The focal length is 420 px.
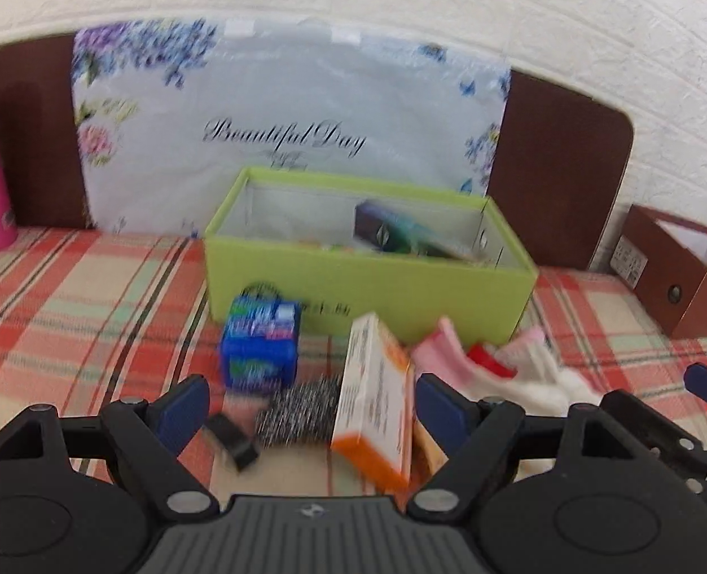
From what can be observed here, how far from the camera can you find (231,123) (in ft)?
1.327

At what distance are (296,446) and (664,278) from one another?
1.662 feet

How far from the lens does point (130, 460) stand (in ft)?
0.219

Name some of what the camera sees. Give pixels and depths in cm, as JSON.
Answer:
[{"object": "steel scourer", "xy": [297, 413], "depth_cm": 26.5}, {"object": "orange-and-white box", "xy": [373, 400], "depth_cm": 25.5}, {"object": "blue packet", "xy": [260, 344], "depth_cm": 28.2}, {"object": "small black clip", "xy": [231, 440], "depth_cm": 24.5}, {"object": "plaid counter", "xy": [52, 302], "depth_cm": 33.6}, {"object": "dark blue-teal carton", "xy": [395, 233], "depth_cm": 39.3}]

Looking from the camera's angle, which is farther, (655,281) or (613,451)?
(655,281)

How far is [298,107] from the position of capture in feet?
1.324

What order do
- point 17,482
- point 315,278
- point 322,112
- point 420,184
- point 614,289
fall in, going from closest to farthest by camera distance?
point 17,482, point 315,278, point 322,112, point 420,184, point 614,289

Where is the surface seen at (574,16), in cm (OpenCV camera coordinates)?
(27.6, -31.9, 37.5)

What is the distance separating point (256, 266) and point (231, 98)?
0.649 ft

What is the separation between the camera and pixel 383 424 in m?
0.255

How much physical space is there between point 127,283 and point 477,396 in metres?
0.345

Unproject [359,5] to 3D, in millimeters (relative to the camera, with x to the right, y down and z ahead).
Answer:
(13, -292, 366)

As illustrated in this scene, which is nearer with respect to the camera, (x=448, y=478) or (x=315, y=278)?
(x=448, y=478)

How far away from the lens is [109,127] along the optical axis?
0.382m

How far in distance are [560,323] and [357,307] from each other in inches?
9.95

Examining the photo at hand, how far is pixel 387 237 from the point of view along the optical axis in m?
0.402

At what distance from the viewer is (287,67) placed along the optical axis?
377mm

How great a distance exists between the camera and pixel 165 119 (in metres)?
0.390
